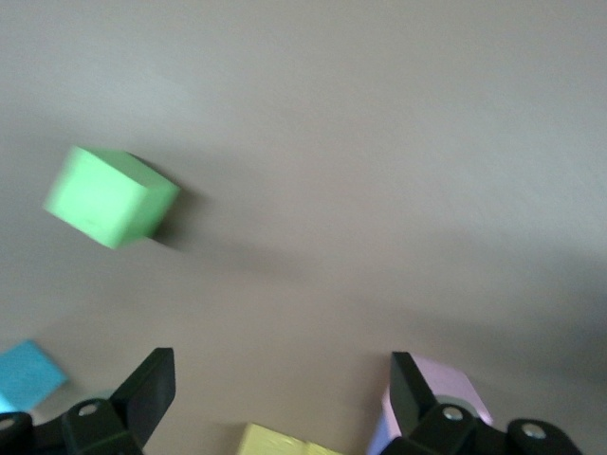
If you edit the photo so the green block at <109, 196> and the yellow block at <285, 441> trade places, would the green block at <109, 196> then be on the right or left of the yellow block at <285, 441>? right
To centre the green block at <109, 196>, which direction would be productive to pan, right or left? left
